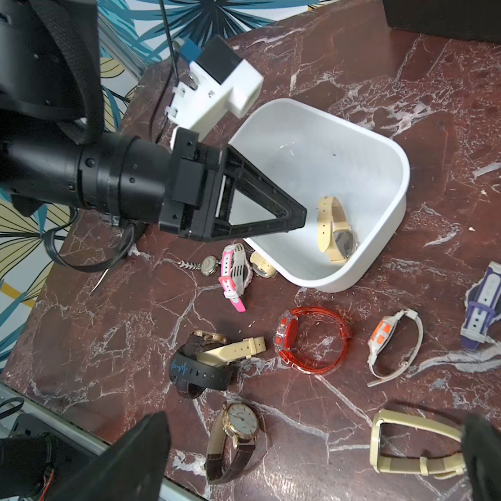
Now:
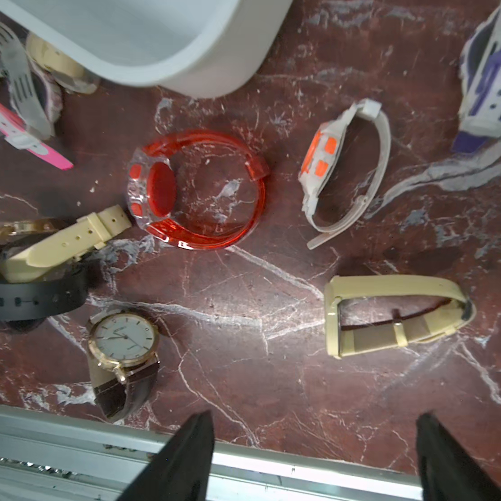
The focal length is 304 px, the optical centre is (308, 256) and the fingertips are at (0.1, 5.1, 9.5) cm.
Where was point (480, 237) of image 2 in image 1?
[484, 407]
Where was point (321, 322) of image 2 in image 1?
[369, 446]
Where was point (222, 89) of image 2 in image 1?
[335, 289]
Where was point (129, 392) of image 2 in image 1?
[234, 459]
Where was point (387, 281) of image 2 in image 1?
[414, 419]
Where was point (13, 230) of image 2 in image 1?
[210, 337]
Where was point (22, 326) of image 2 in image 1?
[194, 392]
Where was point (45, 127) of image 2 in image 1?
[241, 290]
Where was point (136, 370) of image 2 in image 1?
[243, 443]
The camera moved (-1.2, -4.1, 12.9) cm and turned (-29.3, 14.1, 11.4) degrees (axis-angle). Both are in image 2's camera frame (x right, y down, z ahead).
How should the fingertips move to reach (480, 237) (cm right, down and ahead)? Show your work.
In image 1: (484, 407)
Lens distortion: small
Corrected for the turn = (484, 407) rotated by (29.3, -14.1, -11.4) degrees = (392, 211)
Shift in x = 392 − 480 = -88 px
Pixels from centre = 392 − 308 = 84 px
Depth = (focal length × move right − pixels from centre × move ahead) ÷ shift = (304 × (-1.2) − 84 × 12.9) ÷ (-88) = (-364.8 − 1083.6) ÷ (-88) = -1448.4 ÷ (-88) = 16.5 cm
Right of the camera = (x − centre x) × depth ÷ focal length = (480 − 308) × 16.5 ÷ 304 = 9.3 cm
Down from the camera = (y − centre y) × depth ÷ focal length = (237 − 256) × 16.5 ÷ 304 = -1.0 cm
From the fingertips = (right, down, depth) − fingertips = (9.3, -1.0, 16.5) − (0.1, 5.1, 9.5) = (9.2, -6.1, 7.0) cm
Would closing now pinch that exact spot? no
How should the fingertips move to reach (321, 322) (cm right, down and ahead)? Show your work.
In image 1: (369, 446)
Lens distortion: small, but non-square pixels can throw off triangulation
Estimated depth ≈ 19.2 cm
Right of the camera ≈ 0.8 cm
Down from the camera ≈ 3.9 cm
From the fingertips = (right, down, depth) − fingertips = (0.8, 3.9, 19.2) − (0.1, 5.1, 9.5) = (0.7, -1.2, 9.7) cm
Would closing now pinch that exact spot? no
